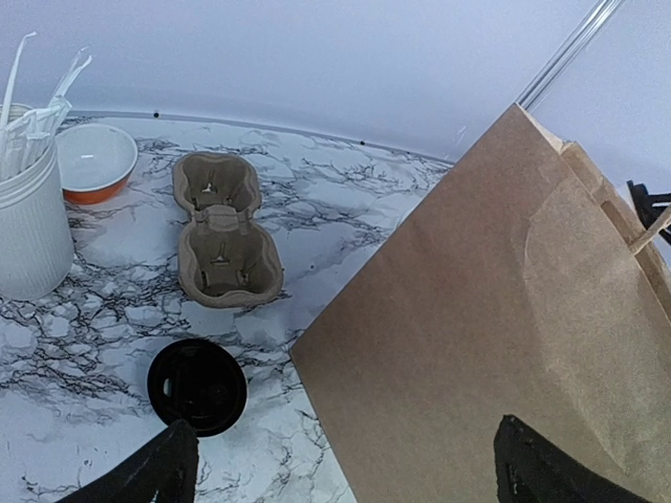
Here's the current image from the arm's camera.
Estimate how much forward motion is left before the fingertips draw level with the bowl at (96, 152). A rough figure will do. 31 cm
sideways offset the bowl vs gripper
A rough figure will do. left: 30 cm
